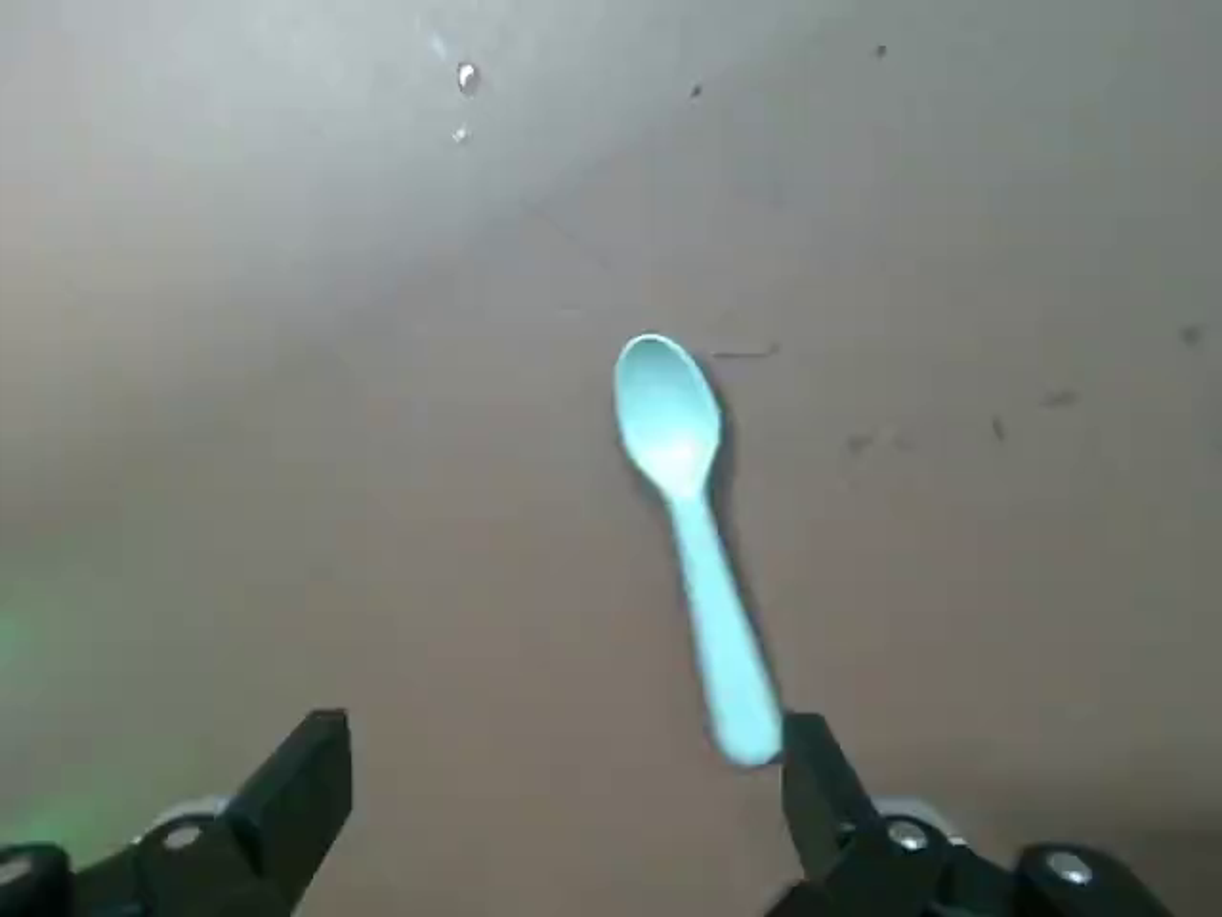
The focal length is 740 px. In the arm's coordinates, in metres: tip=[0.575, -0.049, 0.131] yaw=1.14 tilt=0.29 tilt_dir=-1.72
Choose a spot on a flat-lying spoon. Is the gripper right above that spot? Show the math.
Flat-lying spoon: pixel (692, 537)
Going straight down, the gripper lands at: (686, 545)
Error right in the picture ≈ 0.002 m
Error up in the picture ≈ 0.003 m
Picture right, in the arm's axes = (cos(yaw), sin(yaw)) = (cos(1.14), sin(1.14)) = (0.418, 0.909)
Picture up, in the arm's axes = (-sin(yaw), cos(yaw)) = (-0.909, 0.418)
Move = error right * picture right + error up * picture up = 0.002 * (0.418, 0.909) + 0.003 * (-0.909, 0.418) = (-0.002, 0.003) m
New position = tip + move = (0.575, -0.049) + (-0.002, 0.003) = (0.573, -0.046) m
Distance to move = sqrt((-0.002)^2 + 0.003^2) = 0.004 m
Lined up (within 0.02 m)? 0.004 < 0.02, so yes
